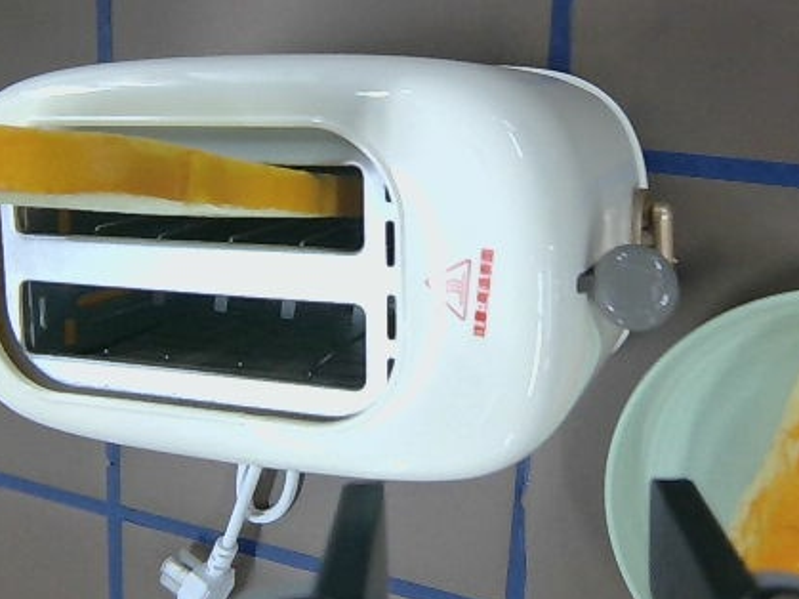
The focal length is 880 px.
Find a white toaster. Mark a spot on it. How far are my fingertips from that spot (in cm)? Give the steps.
Where the fingertips would meet: pixel (517, 535), depth ≈ 16.0 cm
White toaster: pixel (418, 338), depth ≈ 25.3 cm
Forward = object depth - fingertip depth = 25.3 - 16.0 = 9.3 cm
Right of the fingertips ≈ -2.2 cm
Down from the fingertips ≈ -2.1 cm
Distance = √(forward² + right² + down²) = √(9.3² + (-2.2)² + (-2.1)²) = 9.8 cm
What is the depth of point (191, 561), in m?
0.50
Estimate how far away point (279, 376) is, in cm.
28.2
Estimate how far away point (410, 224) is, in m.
0.25
